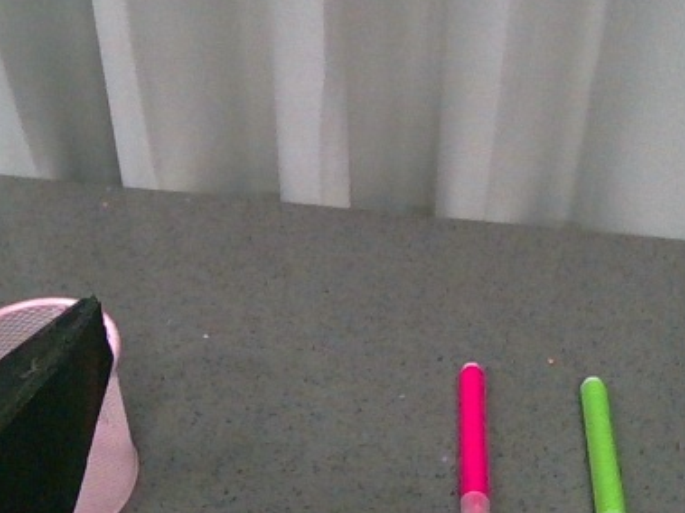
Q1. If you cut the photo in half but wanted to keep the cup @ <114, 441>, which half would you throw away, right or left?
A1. right

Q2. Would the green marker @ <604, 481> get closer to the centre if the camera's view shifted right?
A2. yes

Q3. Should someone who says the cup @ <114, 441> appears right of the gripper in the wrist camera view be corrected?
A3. yes

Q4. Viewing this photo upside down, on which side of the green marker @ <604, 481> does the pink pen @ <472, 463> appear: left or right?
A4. right

